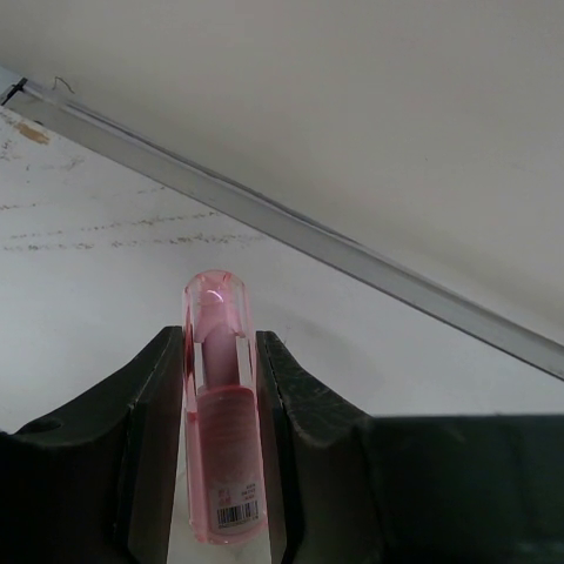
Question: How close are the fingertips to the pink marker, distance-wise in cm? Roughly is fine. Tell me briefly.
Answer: Looks like 3 cm.

